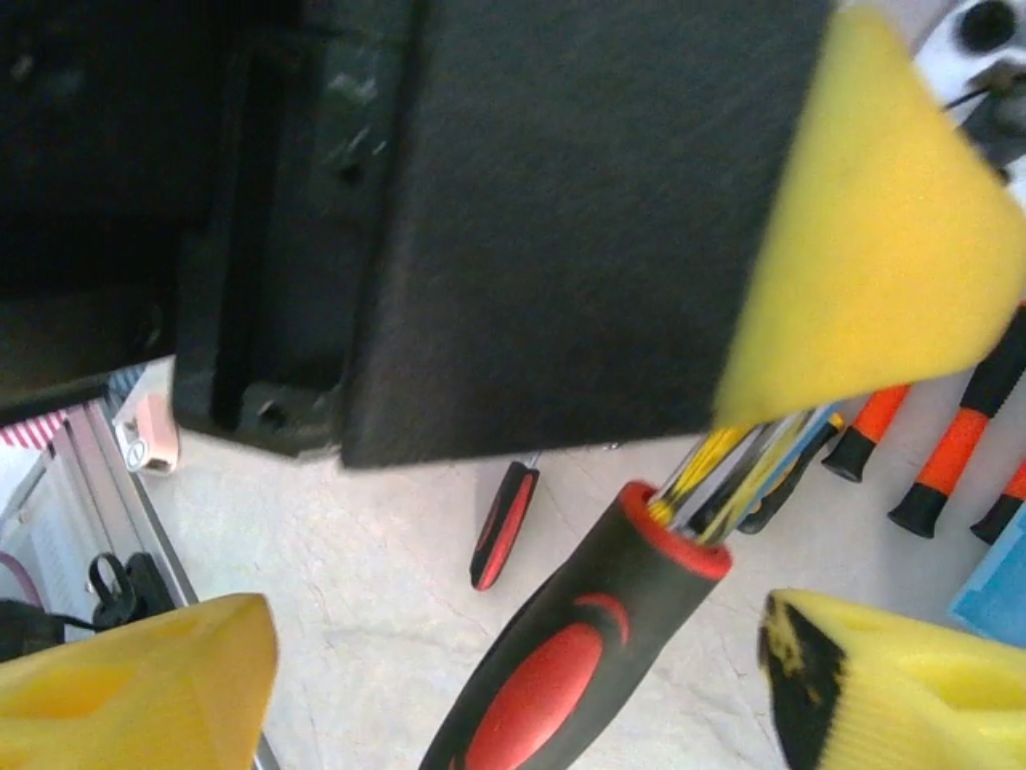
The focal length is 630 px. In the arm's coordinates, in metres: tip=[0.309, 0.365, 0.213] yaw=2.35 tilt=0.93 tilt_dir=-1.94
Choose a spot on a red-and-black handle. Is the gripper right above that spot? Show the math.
Red-and-black handle: at (561, 672)
Where the gripper would land: (515, 624)
Offset right in the image ~ 0.010 m
Offset up in the image ~ -0.006 m
Image right, in the arm's axes = (cos(yaw), sin(yaw)) = (cos(2.35), sin(2.35)) = (-0.703, 0.711)
Image up, in the arm's axes = (-sin(yaw), cos(yaw)) = (-0.711, -0.703)
Move = offset right * image right + offset up * image up = 0.010 * (-0.703, 0.711) + (-0.006) * (-0.711, -0.703) = (-0.003, 0.011) m
Target = tip + move = (0.309, 0.365) + (-0.003, 0.011) = (0.306, 0.376) m
Length of the move = sqrt((-0.003)**2 + 0.011**2) = 0.011 m
Lined up (within 0.02 m)? 0.011 < 0.02, so yes
